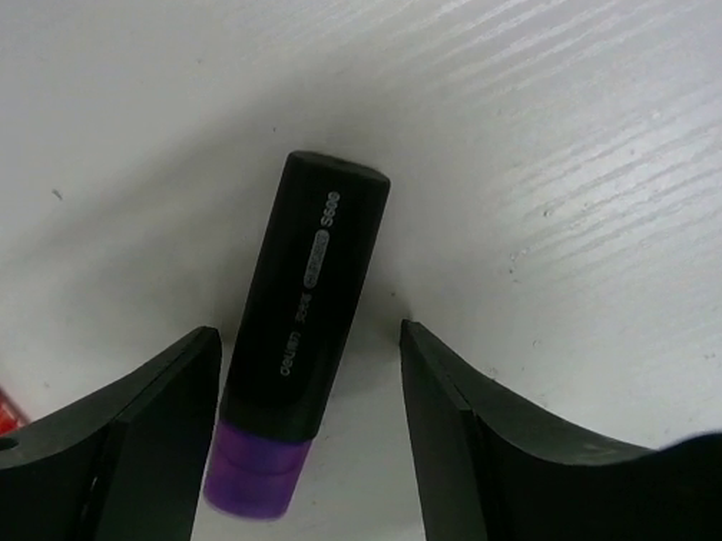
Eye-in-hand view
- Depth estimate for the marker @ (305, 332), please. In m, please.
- Approximately 0.135 m.
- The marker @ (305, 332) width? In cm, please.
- My estimate is 2.6 cm.
